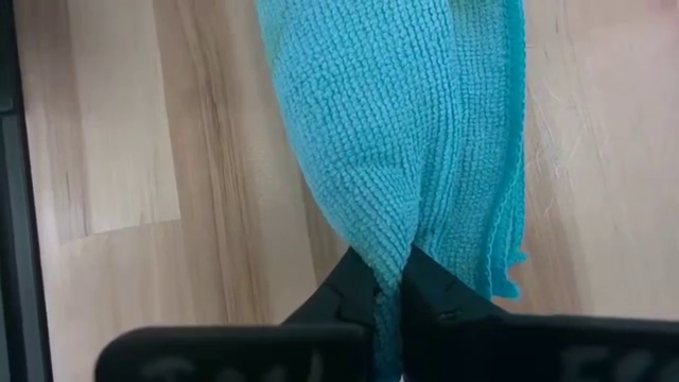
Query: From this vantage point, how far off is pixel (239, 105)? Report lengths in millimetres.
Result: approximately 116 mm
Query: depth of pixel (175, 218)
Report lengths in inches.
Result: approximately 4.5 in
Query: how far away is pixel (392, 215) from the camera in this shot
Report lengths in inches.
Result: approximately 3.6 in
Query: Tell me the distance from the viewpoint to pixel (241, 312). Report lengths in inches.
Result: approximately 4.5 in
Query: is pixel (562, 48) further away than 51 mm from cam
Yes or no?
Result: yes
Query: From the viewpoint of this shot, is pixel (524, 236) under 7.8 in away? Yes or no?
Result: yes
